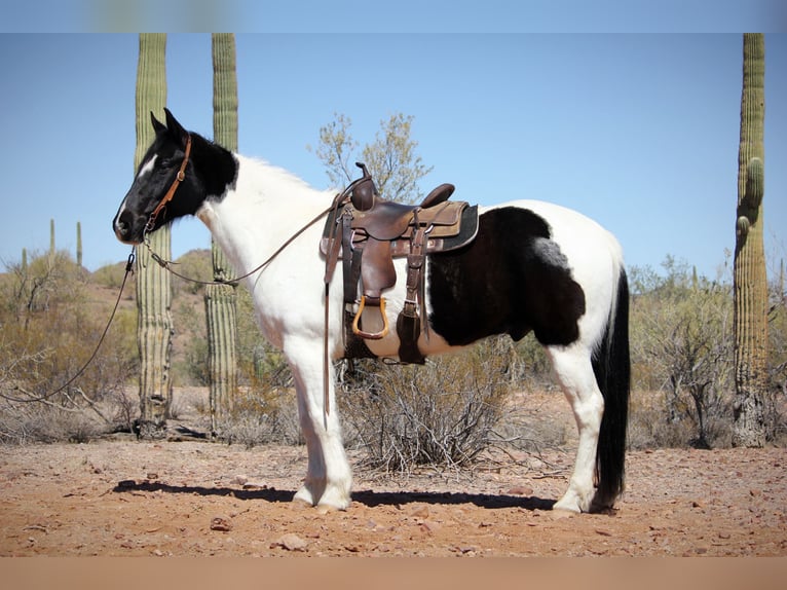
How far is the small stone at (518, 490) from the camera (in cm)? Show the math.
Edge pixels: (508, 490), (533, 491)
Actual span ≈ 21.8 cm
Apparent span = √((533 - 508)² + (491 - 490)²) = 25 px
Focal length ≈ 770 px
Distance = focal length · actual span / apparent span = 770 · 21.8 / 25 = 671.4 cm
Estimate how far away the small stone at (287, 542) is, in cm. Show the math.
Edge pixels: (272, 543), (306, 549)
Actual span ≈ 20.5 cm
Apparent span = √((306 - 272)² + (549 - 543)²) = 35 px
Distance = focal length · actual span / apparent span = 770 · 20.5 / 35 = 451.0 cm
